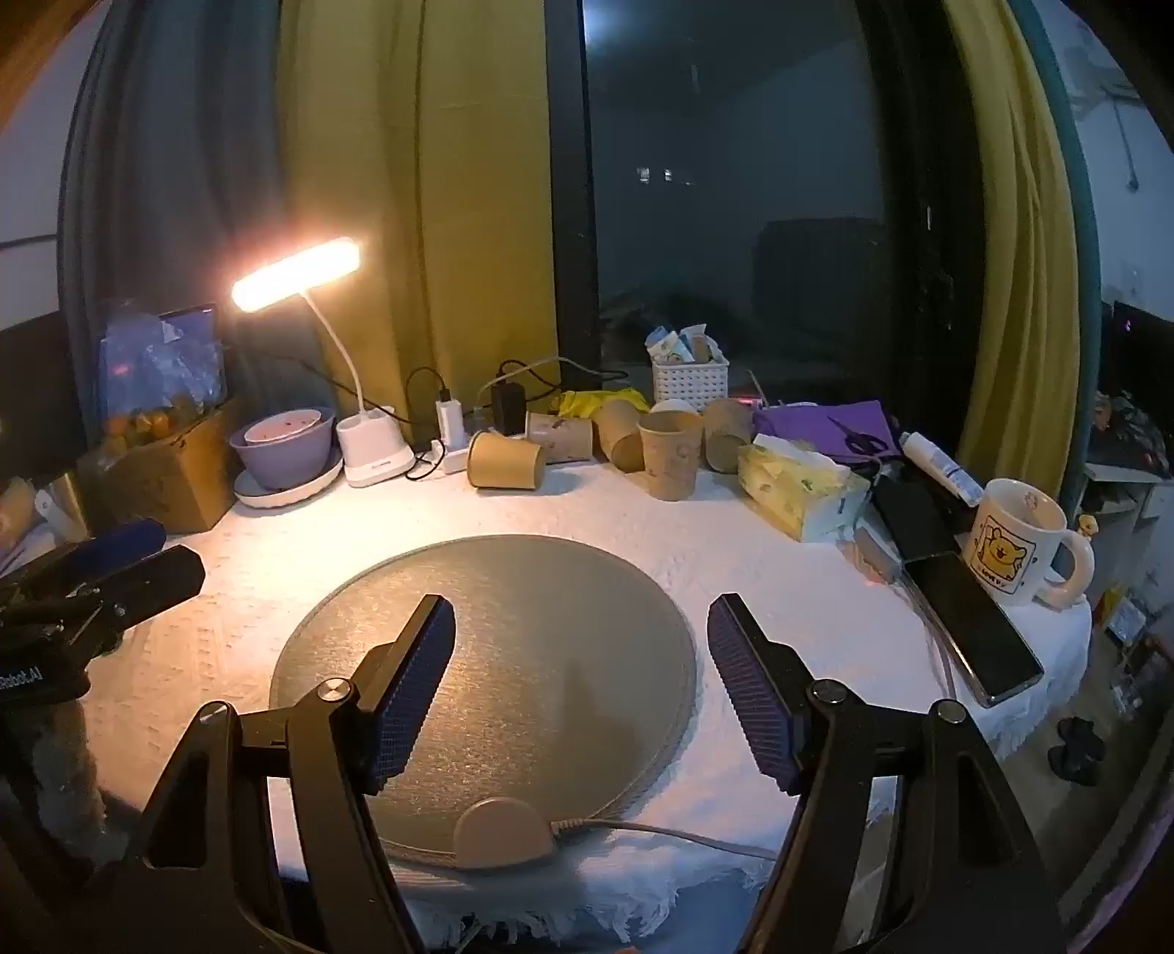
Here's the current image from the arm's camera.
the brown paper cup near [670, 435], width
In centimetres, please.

Best guess: 5.9 centimetres.

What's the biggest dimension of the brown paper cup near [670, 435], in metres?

0.101 metres, roughly.

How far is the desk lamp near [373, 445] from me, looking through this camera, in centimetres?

I'd estimate 59.1 centimetres.

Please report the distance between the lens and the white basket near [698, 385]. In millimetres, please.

578 millimetres, roughly.

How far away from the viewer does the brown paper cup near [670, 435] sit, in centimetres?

It's about 44.3 centimetres away.

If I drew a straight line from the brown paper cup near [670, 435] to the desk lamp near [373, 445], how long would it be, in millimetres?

It's about 410 millimetres.

